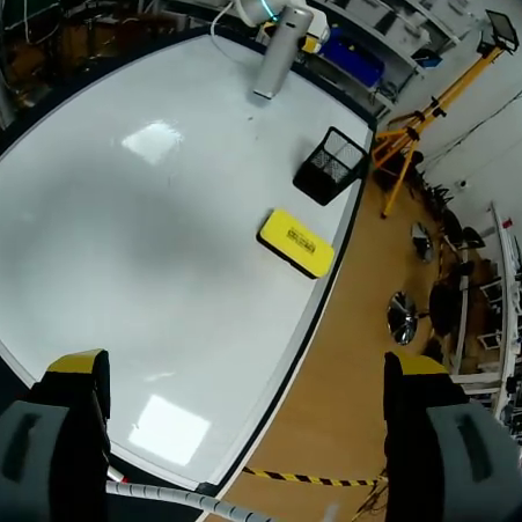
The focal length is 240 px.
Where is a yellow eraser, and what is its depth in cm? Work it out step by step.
Position in the image: (282, 233)
Edge pixels: (266, 222), (329, 269)
Apparent size = sqrt((329 - 266)**2 + (269 - 222)**2) = 79 px
Physical size ~ 11.1 cm
Depth = focal length * physical size / apparent size = 240 * 11.1 / 79 = 33.7 cm
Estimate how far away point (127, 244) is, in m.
0.280
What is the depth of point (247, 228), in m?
0.340
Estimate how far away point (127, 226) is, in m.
0.287
